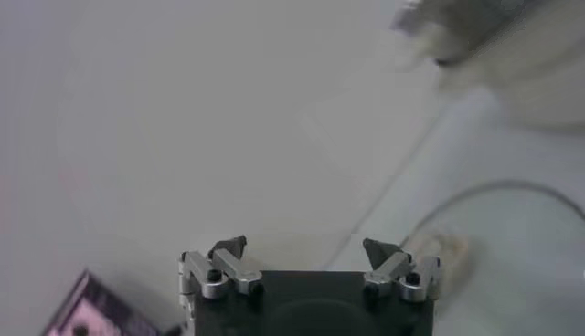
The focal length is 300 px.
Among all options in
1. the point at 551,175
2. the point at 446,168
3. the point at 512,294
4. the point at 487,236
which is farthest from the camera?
the point at 446,168

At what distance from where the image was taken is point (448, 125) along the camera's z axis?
22.98 inches

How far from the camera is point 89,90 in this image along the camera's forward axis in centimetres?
65.5

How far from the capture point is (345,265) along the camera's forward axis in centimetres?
64.0

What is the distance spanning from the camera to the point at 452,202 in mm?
442

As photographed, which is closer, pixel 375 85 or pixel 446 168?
pixel 446 168

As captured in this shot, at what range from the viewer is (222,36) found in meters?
0.629

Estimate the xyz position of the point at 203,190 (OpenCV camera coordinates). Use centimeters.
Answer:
(-20.6, 4.8, 68.5)

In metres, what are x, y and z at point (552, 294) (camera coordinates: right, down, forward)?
(0.222, 0.107, 0.255)

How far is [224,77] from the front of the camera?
64.2 cm

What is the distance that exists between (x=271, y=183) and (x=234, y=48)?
0.984ft

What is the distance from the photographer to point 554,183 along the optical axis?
12.21 inches

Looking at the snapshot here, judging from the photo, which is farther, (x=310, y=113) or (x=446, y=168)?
(x=310, y=113)

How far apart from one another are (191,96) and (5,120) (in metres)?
0.432

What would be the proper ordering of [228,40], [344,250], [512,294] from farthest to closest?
[344,250] → [228,40] → [512,294]

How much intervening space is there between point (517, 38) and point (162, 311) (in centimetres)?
85.1

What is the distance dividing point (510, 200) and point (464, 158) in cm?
13.9

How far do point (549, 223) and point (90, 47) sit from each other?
0.831 metres

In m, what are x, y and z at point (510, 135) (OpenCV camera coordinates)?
(0.298, -0.046, 0.410)

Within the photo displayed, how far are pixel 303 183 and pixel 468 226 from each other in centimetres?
35.9

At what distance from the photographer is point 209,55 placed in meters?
0.636

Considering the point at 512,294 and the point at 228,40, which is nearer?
the point at 512,294

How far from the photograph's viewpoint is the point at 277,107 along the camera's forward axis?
2.132ft
